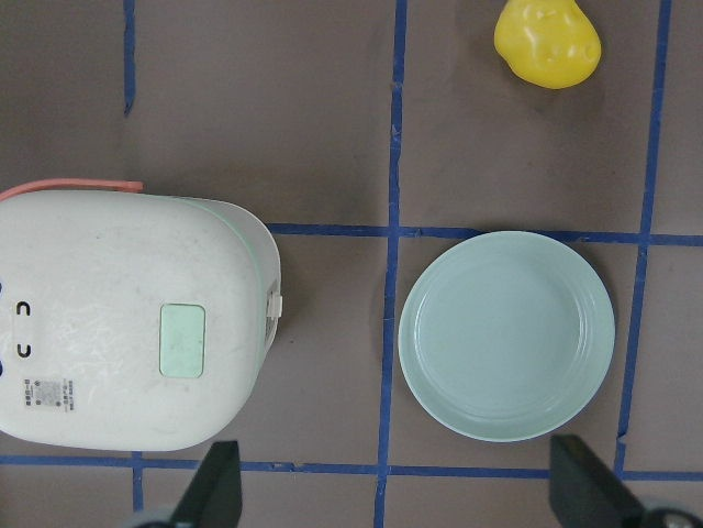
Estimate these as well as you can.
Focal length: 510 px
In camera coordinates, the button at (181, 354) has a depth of 0.301 m.
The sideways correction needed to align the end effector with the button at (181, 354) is 0.115 m left.
